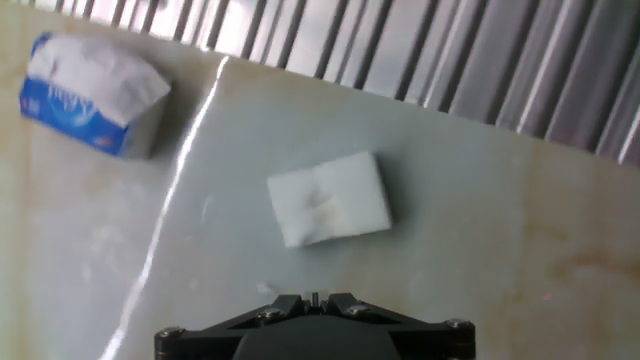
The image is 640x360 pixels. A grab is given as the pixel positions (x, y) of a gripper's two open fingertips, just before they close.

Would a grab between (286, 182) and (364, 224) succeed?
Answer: No

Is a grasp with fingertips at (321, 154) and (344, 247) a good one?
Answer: Yes

